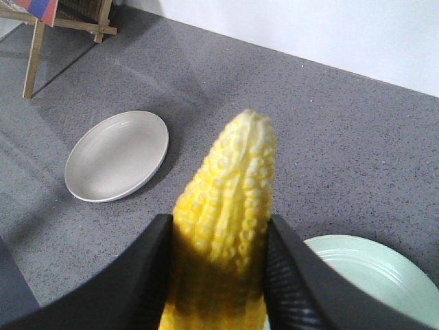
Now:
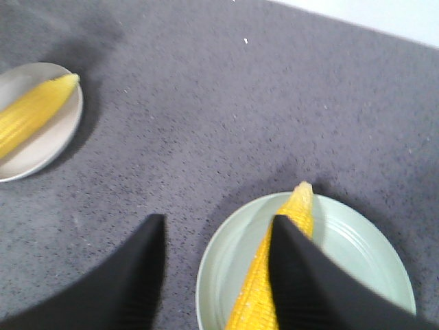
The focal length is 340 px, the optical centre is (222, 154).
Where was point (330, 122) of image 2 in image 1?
[387, 176]
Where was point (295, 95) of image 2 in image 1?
[355, 149]
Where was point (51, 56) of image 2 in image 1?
[147, 105]
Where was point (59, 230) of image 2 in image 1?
hidden
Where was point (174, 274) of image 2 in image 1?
hidden
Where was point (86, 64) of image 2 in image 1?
[174, 114]
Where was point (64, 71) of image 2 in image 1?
[157, 118]
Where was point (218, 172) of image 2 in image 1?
[277, 211]
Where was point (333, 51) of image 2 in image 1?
[392, 113]
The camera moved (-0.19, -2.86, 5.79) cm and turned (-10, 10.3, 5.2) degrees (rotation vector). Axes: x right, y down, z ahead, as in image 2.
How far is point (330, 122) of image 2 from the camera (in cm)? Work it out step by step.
Same point in image 1: (387, 176)
Lens distortion: small
With the camera's turn undone = (387, 176) rotated by (10, -10.3, -5.2) degrees = (316, 105)
Parallax in y = 105 - 122 = -17 px
Pixels from centre = 105 - 154 = -49 px
Depth = (focal length × move down - pixels from centre × move ahead) / parallax = (340 × (-2.86) - (-49) × 5.79) / (-17) = (-972.4 - (-283.71)) / (-17) = -688.69 / (-17) = 40.5 cm
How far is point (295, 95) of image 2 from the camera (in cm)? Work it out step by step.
Same point in image 1: (355, 149)
Lens distortion: small
With the camera's turn undone = (355, 149) rotated by (10, -10.3, -5.2) degrees = (287, 82)
Parallax in y = 82 - 95 = -13 px
Pixels from centre = 82 - 154 = -72 px
Depth = (focal length × move down - pixels from centre × move ahead) / parallax = (340 × (-2.86) - (-72) × 5.79) / (-13) = (-972.4 - (-416.88)) / (-13) = -555.52 / (-13) = 42.7 cm
